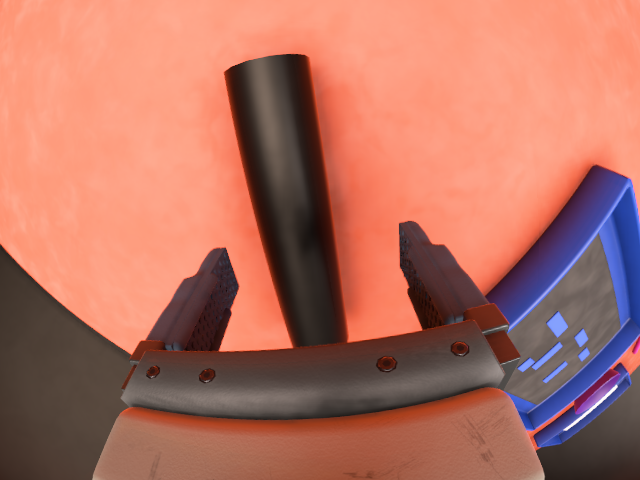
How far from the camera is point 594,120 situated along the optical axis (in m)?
0.16

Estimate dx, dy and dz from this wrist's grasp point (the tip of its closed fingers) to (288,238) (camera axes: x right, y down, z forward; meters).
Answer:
(-0.015, -0.010, 0.012)

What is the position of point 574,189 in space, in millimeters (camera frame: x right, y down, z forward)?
(262, -52, 199)

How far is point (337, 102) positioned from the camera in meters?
0.18

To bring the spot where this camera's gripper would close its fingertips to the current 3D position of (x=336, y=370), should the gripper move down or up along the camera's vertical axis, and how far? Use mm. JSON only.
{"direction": "down", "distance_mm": 20}

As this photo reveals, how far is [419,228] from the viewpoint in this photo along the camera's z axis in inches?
5.24

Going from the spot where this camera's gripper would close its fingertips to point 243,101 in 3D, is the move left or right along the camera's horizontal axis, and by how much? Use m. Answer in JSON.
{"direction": "left", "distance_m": 0.037}

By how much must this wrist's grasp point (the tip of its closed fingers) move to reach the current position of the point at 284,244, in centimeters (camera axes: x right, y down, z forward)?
(-1.8, -0.7, 1.4)

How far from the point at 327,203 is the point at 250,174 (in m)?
0.05

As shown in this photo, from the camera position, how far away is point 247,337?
10.87 inches

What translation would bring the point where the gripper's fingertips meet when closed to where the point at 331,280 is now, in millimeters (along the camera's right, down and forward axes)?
(11, 19, 37)

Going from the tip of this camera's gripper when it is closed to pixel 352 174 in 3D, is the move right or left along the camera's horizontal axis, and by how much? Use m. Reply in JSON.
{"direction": "right", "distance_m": 0.027}

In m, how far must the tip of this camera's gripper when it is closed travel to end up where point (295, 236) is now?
0.02

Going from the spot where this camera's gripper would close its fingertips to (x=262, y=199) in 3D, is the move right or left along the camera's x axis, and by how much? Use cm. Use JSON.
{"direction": "left", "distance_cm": 3.0}

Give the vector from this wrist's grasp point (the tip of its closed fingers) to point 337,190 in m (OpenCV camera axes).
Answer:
(0.016, -0.046, 0.052)

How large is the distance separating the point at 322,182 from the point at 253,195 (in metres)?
0.04

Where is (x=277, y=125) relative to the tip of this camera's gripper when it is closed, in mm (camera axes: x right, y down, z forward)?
(-19, -69, -17)

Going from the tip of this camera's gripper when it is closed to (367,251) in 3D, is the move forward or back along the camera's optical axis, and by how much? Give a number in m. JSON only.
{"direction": "forward", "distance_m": 0.076}

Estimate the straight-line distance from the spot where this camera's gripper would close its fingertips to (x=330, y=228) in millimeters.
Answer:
32

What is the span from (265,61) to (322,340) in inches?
7.53
